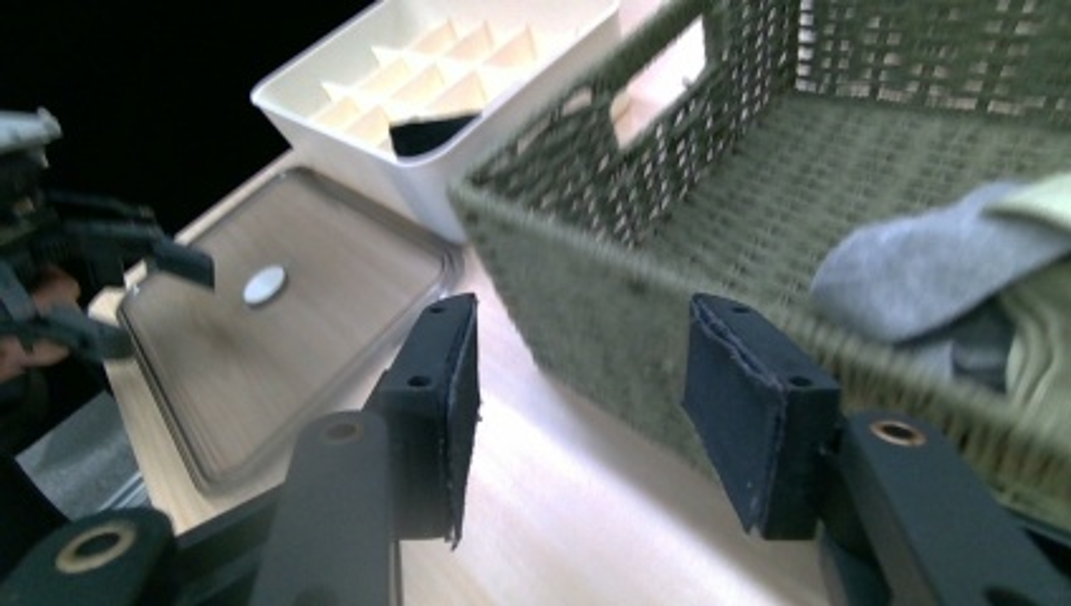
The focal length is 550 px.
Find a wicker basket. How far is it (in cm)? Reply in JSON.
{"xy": [865, 107], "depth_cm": 32.7}
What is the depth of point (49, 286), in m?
0.33
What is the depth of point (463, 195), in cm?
19.8
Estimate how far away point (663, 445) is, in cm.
23.4
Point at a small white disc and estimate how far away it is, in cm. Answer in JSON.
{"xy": [266, 284], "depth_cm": 41.1}
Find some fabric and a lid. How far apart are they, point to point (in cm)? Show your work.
Fabric: at (915, 268), depth ≈ 20.0 cm
Lid: at (253, 349), depth ≈ 37.4 cm
Offset across the image ≈ 33.5 cm
Depth offset = 37.4 − 20.0 = 17.4 cm
Distance = √(offset across the image² + depth offset²) = √(33.5² + 17.4²) = 37.7 cm
